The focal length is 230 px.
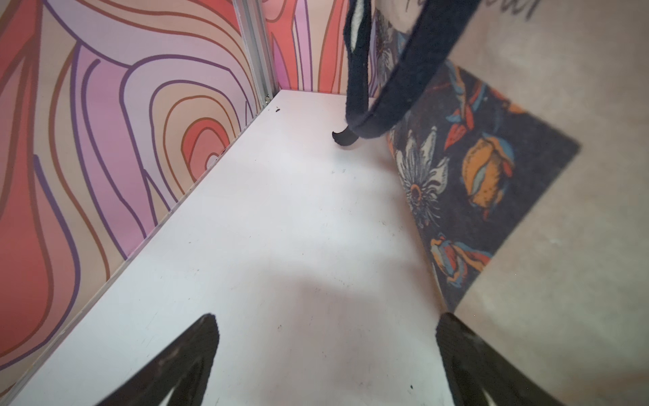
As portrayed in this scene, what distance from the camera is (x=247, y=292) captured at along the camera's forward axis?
19.1cm

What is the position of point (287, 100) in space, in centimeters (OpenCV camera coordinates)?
(-6.6, -16.5, 40.1)

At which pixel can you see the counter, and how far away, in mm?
(281, 228), 231 mm

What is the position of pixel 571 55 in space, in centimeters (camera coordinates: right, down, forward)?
(6.7, -3.7, 6.1)

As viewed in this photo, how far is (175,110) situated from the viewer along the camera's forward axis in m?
0.296

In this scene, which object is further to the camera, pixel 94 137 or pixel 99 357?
pixel 94 137

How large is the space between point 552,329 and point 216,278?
0.215 metres

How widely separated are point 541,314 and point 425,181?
81 millimetres

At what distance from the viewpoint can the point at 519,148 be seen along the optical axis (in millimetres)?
79

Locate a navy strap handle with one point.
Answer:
(397, 80)

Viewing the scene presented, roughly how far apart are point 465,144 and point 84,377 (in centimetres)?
27.9

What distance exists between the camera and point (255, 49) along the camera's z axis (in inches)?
16.03

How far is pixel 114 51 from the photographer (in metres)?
0.223

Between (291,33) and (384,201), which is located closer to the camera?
(384,201)

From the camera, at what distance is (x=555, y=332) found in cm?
8.1

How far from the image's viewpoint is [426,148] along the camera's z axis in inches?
5.42

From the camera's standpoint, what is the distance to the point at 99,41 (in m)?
0.211

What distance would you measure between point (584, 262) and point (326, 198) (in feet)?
0.664

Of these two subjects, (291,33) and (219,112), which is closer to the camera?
(219,112)
